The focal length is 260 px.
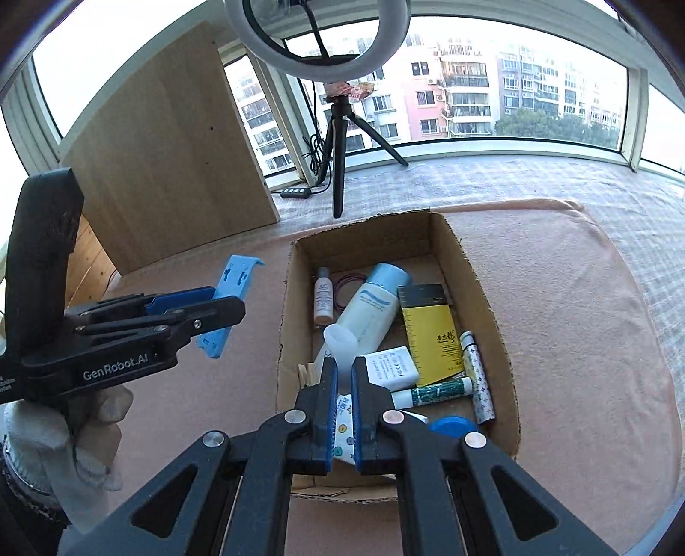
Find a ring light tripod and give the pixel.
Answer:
[338, 146]

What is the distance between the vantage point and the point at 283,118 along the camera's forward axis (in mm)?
383

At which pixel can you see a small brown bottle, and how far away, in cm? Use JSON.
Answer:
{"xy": [323, 300], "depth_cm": 28.2}

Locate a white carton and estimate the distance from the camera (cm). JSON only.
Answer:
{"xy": [392, 366], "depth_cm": 21.3}

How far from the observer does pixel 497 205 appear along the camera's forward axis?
1.091ft

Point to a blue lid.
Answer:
(452,428)

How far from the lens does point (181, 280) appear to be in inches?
17.38

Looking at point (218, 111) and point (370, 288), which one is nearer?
point (370, 288)

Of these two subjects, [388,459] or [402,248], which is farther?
[402,248]

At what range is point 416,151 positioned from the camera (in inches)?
18.32

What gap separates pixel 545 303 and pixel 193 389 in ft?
1.435

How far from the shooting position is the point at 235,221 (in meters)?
0.454

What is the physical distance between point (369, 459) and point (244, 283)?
149 mm

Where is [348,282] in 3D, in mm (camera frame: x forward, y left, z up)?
(315, -5, 18)

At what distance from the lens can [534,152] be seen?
402mm

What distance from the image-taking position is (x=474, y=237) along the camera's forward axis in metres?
0.313

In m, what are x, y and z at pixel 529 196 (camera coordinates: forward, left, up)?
(0.338, -0.310, 0.167)

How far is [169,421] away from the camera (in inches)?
10.46

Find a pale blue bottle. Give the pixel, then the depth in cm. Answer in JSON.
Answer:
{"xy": [373, 306], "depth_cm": 24.8}

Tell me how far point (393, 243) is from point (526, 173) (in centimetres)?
34.9

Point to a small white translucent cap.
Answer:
[341,342]

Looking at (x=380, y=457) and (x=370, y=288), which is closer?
(x=380, y=457)

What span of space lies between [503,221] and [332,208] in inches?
10.50
